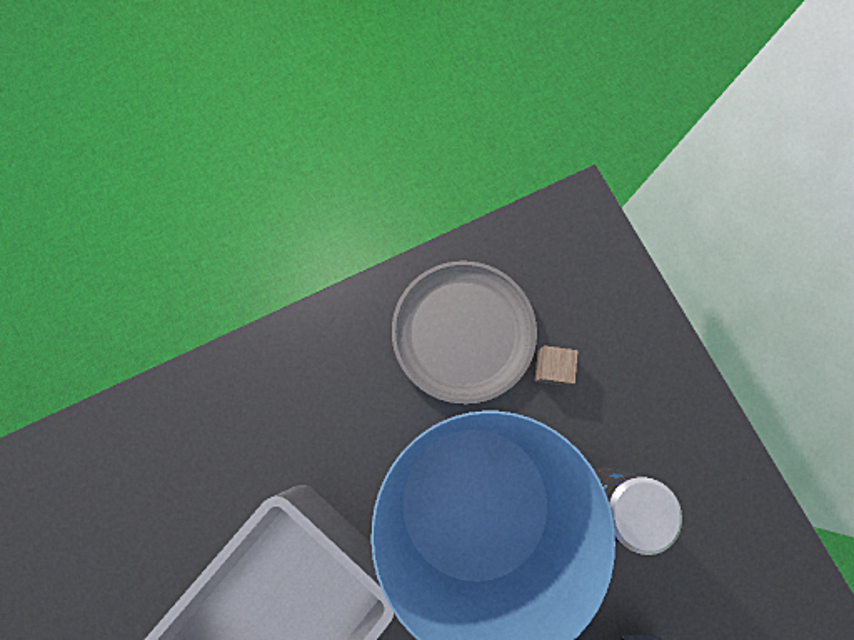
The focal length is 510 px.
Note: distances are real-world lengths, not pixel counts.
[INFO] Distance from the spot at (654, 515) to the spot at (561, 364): 177 millimetres
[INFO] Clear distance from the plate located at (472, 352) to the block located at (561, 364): 7 millimetres
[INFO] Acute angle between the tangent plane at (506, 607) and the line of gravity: 6°
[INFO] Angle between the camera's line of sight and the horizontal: 78°
